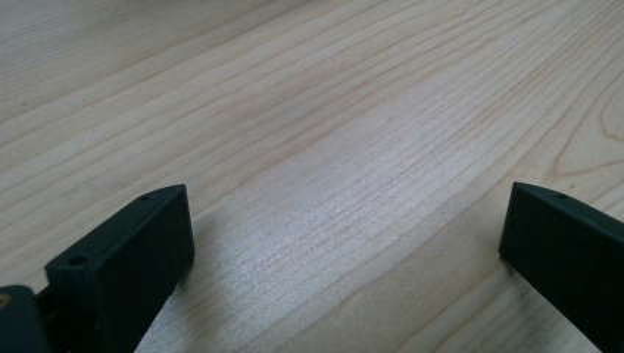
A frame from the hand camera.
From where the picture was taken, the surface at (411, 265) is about 11.5 centimetres away.
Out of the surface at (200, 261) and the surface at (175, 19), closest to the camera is the surface at (200, 261).
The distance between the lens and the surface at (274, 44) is 16.4 centimetres.
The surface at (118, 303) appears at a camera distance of 6.2 centimetres.
